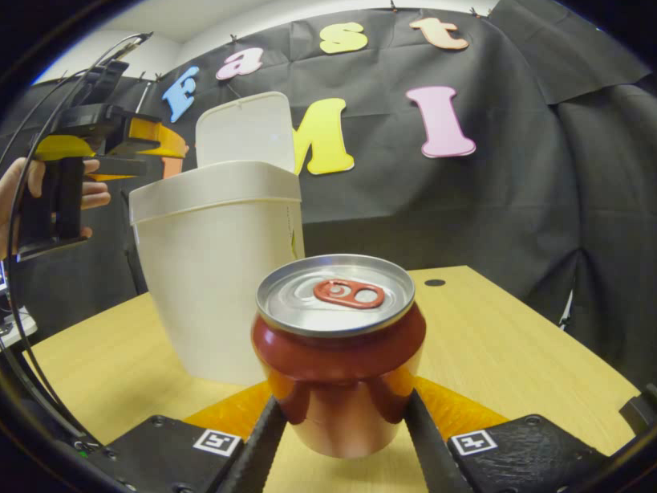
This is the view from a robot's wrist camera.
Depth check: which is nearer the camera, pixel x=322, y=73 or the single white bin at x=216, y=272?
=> The single white bin at x=216, y=272.
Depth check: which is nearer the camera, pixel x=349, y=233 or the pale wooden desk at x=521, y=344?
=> The pale wooden desk at x=521, y=344.
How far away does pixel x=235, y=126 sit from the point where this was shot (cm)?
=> 39.7 cm.
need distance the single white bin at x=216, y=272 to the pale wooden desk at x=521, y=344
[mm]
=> 408 mm.
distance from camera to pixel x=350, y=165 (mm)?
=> 723 mm.
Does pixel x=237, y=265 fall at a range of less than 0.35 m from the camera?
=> Yep.
